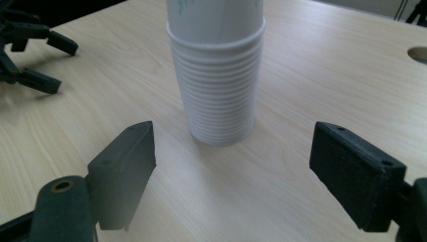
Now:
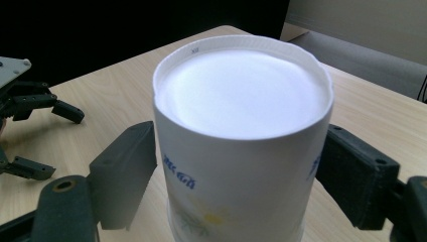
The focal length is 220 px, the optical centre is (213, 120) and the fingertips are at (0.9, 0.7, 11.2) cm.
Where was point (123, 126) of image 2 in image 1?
[116, 54]
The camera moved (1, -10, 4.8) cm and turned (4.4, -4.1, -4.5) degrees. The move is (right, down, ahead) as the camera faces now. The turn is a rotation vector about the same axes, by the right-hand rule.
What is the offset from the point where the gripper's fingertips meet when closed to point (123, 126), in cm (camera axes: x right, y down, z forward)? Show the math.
Match in image 1: (116, 54)
Lens distortion: small
Without the rotation = (116, 54) rotated by (-4.4, 4.1, 4.5) degrees = (141, 67)
Disparity in y = 67 − 126 = -59 px
Pixels from centre = 67 − 120 = -53 px
Depth = (focal length × move down − pixels from centre × move ahead) / disparity = (220 × (-10) − (-53) × 4.8) / (-59) = (-2200 − (-254.4)) / (-59) = -1945.6 / (-59) = 33.0 cm
Right of the camera = (x − centre x) × depth / focal length = (123 − 213) × 33.0 / 220 = -13.5 cm
Down from the camera = (y − centre y) × depth / focal length = (126 − 120) × 33.0 / 220 = 0.9 cm
Offset = (right, down, depth) − fingertips = (-13.5, 0.9, 33.0) − (0.9, 0.7, 11.2) = (-14.4, 0.2, 21.8) cm
If I closed now, would that point be between the fingertips? no
